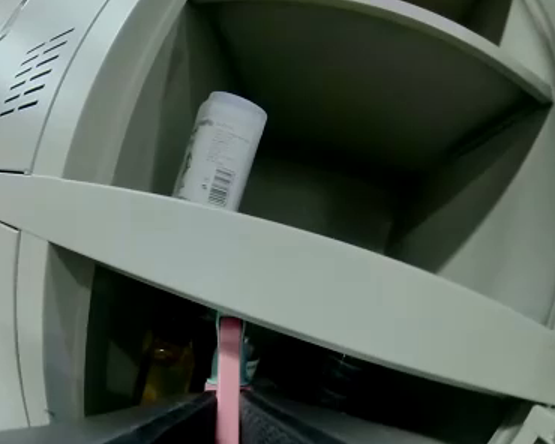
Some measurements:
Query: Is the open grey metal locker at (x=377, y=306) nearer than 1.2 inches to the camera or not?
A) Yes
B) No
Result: B)
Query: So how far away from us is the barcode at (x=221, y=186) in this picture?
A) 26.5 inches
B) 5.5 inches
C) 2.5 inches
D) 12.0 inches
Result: B)
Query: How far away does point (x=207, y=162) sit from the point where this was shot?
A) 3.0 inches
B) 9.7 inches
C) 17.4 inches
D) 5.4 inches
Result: D)
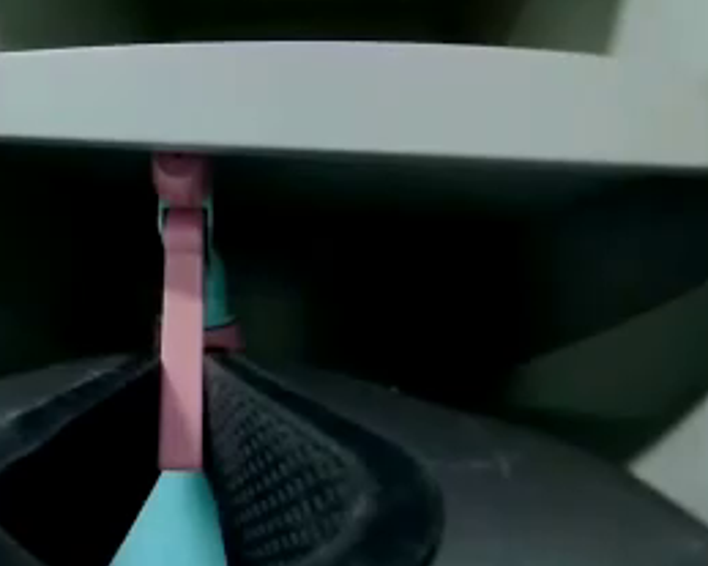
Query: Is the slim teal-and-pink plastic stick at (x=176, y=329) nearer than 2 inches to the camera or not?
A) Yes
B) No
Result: B)
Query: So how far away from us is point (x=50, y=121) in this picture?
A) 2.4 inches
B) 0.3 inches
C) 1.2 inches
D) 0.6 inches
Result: A)
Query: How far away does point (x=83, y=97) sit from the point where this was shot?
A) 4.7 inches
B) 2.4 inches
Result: B)
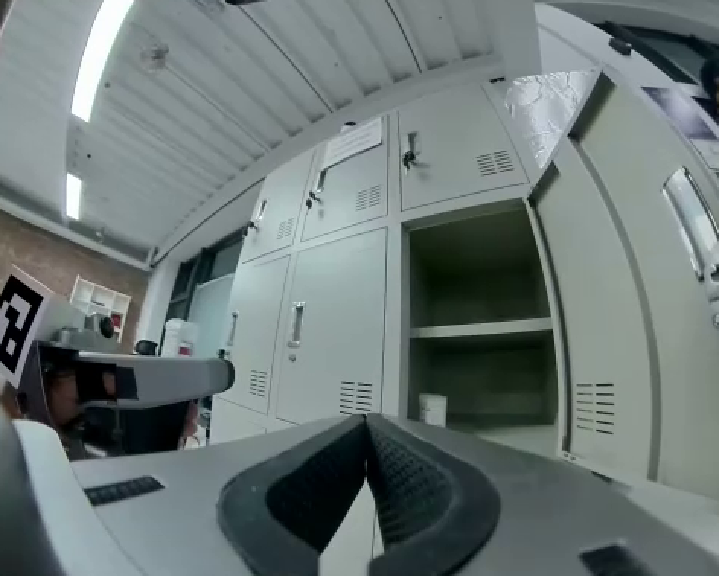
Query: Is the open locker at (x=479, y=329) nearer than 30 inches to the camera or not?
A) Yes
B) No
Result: A)
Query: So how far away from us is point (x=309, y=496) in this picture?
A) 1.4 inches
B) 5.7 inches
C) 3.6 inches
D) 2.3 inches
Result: D)
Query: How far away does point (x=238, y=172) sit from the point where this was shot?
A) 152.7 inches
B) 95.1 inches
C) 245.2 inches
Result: B)
